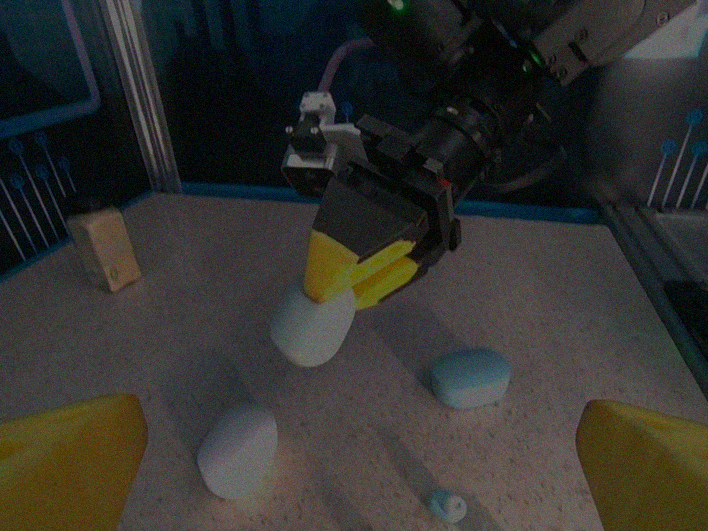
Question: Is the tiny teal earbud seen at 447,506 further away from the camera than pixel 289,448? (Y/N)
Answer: N.

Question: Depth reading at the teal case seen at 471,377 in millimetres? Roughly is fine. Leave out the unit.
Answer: 316

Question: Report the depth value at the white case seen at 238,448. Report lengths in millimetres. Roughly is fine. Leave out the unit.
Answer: 267

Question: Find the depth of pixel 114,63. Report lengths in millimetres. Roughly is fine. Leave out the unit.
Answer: 666

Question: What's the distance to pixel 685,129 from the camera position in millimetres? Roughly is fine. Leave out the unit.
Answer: 553

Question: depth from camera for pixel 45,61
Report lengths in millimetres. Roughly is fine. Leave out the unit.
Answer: 563

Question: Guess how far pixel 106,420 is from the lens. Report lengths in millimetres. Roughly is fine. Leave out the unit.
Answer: 80

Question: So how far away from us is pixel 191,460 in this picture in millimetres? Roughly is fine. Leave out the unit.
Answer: 290

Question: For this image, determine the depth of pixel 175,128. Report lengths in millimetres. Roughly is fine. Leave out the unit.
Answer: 742

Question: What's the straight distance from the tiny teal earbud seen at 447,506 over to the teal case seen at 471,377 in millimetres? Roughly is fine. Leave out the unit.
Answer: 97

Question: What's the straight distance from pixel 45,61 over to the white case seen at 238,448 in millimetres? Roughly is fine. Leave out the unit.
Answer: 589

